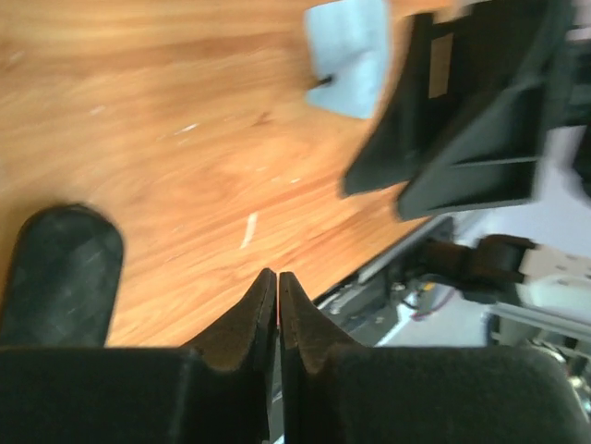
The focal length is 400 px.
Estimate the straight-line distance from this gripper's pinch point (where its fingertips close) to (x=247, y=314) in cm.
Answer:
5.2

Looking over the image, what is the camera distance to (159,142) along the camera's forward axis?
0.29 m

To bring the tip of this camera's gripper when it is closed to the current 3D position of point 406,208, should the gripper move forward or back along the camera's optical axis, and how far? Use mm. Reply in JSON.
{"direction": "forward", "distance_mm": 53}

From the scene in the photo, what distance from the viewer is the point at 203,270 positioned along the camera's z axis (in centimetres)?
33.5

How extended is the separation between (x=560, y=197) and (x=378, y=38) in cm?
51.6

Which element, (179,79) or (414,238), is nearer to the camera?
(179,79)

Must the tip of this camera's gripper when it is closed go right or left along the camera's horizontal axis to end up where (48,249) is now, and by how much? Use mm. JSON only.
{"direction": "left", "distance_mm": 137}

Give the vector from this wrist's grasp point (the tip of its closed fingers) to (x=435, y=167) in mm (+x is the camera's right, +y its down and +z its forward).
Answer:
(77, -47, 54)

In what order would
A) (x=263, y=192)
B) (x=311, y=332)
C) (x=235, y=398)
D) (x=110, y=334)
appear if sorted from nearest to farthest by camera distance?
(x=235, y=398), (x=311, y=332), (x=110, y=334), (x=263, y=192)

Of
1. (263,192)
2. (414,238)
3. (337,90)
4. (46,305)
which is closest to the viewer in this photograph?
(46,305)

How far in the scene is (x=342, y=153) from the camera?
0.45 metres

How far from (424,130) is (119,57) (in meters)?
0.21

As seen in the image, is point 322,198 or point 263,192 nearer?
point 263,192

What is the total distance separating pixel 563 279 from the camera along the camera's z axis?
1.497 feet

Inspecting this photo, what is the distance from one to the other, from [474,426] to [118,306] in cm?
29.7

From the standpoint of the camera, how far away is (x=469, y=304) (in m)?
0.80

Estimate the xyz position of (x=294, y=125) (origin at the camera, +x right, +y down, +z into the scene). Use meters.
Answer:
(-0.002, -0.093, 0.387)

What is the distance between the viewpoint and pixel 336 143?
1.428 feet

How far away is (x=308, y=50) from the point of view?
385 millimetres

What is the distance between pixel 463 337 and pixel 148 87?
751 mm

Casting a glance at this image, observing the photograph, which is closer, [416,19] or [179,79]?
[416,19]

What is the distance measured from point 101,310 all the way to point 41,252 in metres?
0.05

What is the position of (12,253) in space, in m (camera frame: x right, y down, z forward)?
(-0.172, 0.019, 0.232)

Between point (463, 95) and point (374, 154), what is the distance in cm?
5.9

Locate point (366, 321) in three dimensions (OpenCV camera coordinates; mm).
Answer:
(92, 130, 526)

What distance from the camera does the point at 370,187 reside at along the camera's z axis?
248 millimetres

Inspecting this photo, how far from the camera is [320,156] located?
420 mm
